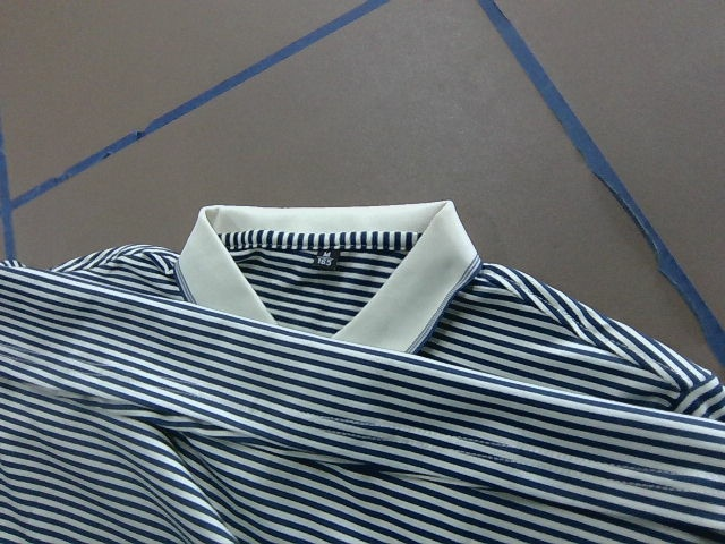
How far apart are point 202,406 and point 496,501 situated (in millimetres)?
125

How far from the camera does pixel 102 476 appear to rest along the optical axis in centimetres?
23.4

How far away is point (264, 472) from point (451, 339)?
0.322ft

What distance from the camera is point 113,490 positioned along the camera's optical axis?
9.13 inches

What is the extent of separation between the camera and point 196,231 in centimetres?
27.0

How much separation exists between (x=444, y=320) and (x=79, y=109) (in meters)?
0.363

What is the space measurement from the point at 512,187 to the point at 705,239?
0.101m

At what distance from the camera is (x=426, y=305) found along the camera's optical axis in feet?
0.774

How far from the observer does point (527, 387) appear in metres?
0.205

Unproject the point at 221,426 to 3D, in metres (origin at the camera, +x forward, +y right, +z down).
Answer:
(0.218, -0.059, 0.065)

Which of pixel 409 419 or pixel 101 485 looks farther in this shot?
pixel 101 485

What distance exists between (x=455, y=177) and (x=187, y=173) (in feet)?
0.627

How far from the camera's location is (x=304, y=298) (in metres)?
0.260

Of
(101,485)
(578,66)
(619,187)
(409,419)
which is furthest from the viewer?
(578,66)

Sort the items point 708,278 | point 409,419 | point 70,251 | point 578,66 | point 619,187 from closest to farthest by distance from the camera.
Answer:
point 409,419
point 708,278
point 619,187
point 578,66
point 70,251

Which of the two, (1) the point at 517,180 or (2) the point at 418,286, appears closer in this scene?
(2) the point at 418,286

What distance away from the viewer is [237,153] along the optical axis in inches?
14.52

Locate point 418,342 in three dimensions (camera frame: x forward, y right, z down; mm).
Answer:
(235, 24, 33)

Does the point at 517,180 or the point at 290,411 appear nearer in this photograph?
the point at 290,411

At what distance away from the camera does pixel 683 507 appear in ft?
0.586

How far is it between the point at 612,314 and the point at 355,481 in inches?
6.18

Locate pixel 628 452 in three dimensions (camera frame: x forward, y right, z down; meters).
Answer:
(0.188, 0.095, 0.066)

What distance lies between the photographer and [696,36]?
30.4 cm
